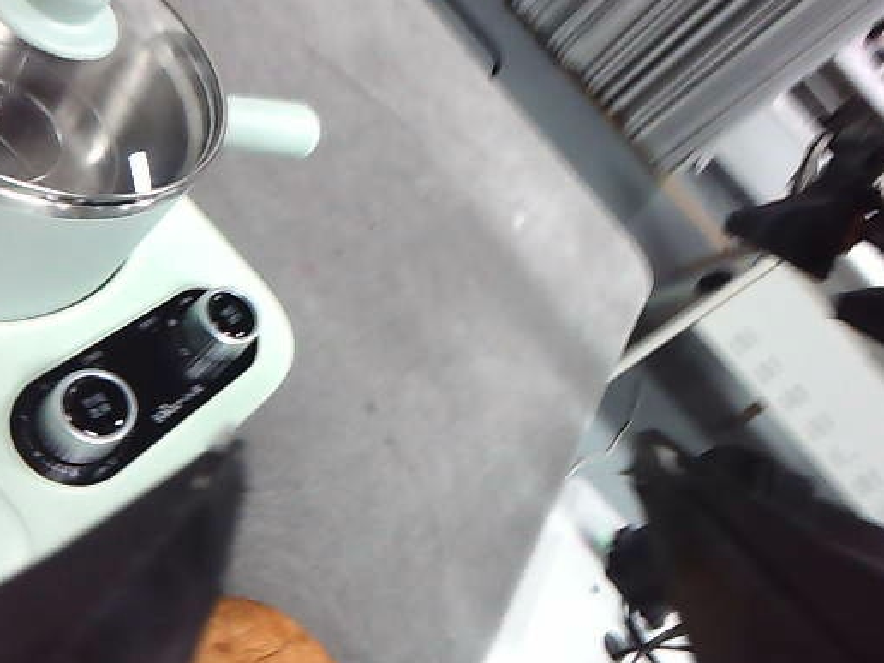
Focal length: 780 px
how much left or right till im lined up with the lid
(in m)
0.136 m left
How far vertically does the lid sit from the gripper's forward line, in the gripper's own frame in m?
0.050 m up
